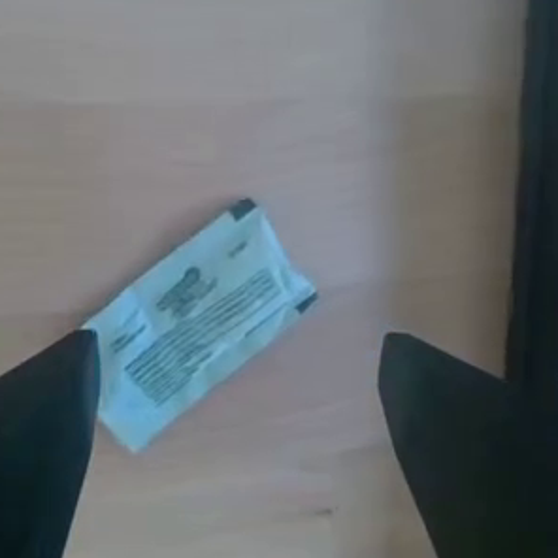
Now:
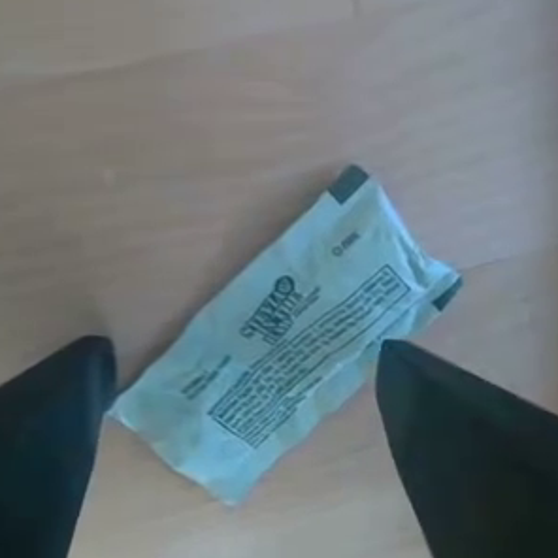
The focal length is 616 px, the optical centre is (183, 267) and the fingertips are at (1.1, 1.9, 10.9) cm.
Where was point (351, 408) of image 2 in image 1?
[232, 382]
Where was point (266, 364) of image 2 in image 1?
[173, 336]
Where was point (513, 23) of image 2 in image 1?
[353, 127]
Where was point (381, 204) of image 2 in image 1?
[264, 226]
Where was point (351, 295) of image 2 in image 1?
[239, 287]
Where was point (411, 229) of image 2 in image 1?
[284, 248]
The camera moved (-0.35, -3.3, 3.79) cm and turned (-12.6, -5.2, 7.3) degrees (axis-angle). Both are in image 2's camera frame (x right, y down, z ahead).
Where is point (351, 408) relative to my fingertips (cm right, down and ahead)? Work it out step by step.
Same point in image 1: (232, 382)
Lens distortion: small
Without the rotation = (232, 382) rotated by (12.6, 5.2, -7.3) degrees = (293, 235)
Shift in y = 235 - 408 = -173 px
Pixels from centre = 235 - 267 = -32 px
Depth = (focal length × move down - pixels from centre × move ahead) / shift = (616 × (-3.3) - (-32) × 3.79) / (-173) = (-2032.8 - (-121.28)) / (-173) = -1911.52 / (-173) = 11.0 cm
Right of the camera = (x - centre x) × depth / focal length = (351 - 183) × 11.0 / 616 = 3.0 cm
Down from the camera = (y - centre y) × depth / focal length = (408 - 267) × 11.0 / 616 = 2.5 cm
From the fingertips = (right, down, depth) - fingertips = (3.0, 2.5, 11.0) - (1.1, 1.9, 10.9) = (1.9, 0.6, 0.1) cm
Between the fingers? yes
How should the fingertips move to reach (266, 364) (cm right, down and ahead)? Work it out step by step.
Same point in image 1: (173, 336)
Lens distortion: small
Without the rotation = (173, 336) rotated by (12.6, 5.2, -7.3) degrees = (229, 197)
Shift in y = 197 - 364 = -167 px
Pixels from centre = 197 - 267 = -70 px
Depth = (focal length × move down - pixels from centre × move ahead) / shift = (616 × (-3.3) - (-70) × 3.79) / (-167) = (-2032.8 - (-265.3)) / (-167) = -1767.5 / (-167) = 10.6 cm
Right of the camera = (x - centre x) × depth / focal length = (266 - 183) × 10.6 / 616 = 1.4 cm
Down from the camera = (y - centre y) × depth / focal length = (364 - 267) × 10.6 / 616 = 1.7 cm
From the fingertips = (right, down, depth) - fingertips = (1.4, 1.7, 10.6) - (1.1, 1.9, 10.9) = (0.3, -0.2, -0.3) cm
Between the fingers? yes
